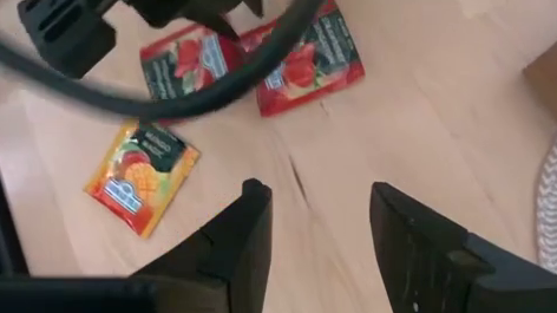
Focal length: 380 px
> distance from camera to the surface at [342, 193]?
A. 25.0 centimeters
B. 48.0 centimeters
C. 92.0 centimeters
A.
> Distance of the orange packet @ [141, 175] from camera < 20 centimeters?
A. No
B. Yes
A.
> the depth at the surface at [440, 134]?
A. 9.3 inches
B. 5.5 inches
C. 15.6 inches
A.
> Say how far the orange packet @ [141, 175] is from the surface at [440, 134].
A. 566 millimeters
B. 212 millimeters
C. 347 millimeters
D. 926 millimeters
B.
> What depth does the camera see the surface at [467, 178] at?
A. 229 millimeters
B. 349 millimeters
A.
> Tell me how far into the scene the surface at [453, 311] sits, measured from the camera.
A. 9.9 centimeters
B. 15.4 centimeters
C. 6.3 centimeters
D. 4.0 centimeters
C.
